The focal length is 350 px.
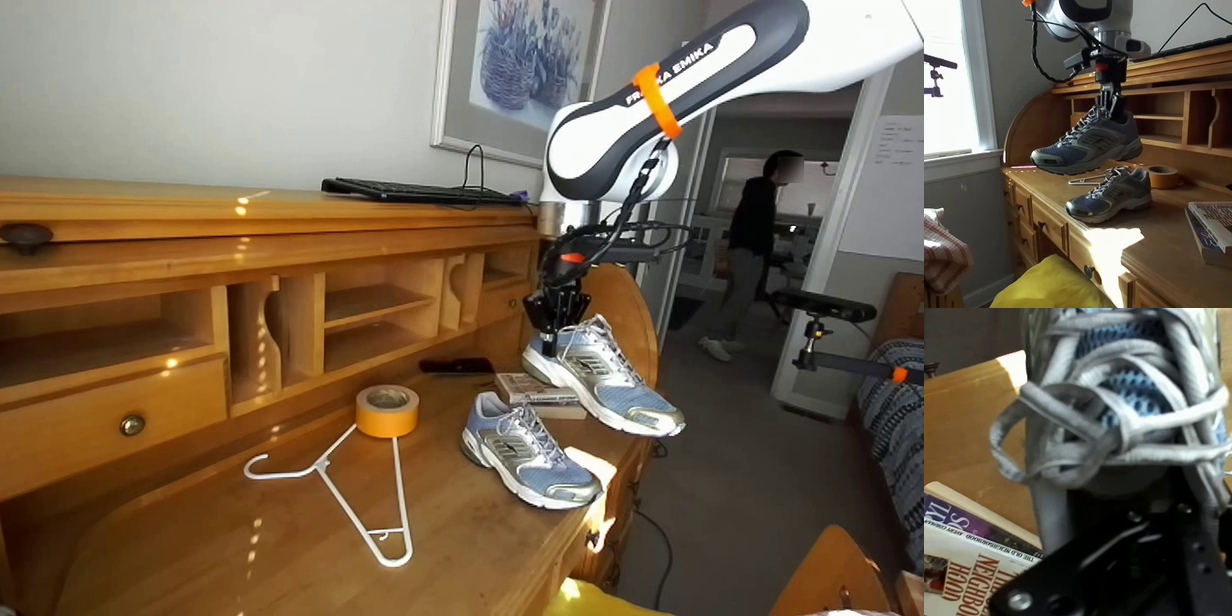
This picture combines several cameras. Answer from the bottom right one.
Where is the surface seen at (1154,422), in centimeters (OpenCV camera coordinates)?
(2.2, -1.1, 9.9)

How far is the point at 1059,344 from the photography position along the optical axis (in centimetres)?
11.9

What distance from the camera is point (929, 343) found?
112.6 centimetres

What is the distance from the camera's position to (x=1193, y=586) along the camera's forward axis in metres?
0.078

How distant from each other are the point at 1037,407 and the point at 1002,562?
0.316 metres

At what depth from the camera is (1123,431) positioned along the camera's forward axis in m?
0.096

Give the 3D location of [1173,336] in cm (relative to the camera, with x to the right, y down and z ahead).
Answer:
(2.9, -3.8, 10.5)

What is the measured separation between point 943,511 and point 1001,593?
12.91 inches

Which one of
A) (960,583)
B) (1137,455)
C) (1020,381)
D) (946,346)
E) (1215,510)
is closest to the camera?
(1137,455)

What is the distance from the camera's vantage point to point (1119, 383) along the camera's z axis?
0.350ft

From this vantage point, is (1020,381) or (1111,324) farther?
(1020,381)

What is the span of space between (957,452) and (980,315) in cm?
81.3

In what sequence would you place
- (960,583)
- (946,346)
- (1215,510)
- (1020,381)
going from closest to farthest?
(1215,510) → (1020,381) → (960,583) → (946,346)

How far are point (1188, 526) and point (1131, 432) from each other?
37 mm

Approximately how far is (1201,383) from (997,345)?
1.091 m

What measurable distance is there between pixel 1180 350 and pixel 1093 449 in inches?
1.60

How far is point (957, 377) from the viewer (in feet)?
1.270

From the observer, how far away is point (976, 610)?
41.0 centimetres

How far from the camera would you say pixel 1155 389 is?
0.341 ft

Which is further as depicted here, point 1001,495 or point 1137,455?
point 1001,495

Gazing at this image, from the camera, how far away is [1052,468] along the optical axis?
10.9 cm

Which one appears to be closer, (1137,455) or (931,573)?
(1137,455)

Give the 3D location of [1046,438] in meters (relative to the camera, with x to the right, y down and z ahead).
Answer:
(-0.009, -0.007, 0.112)
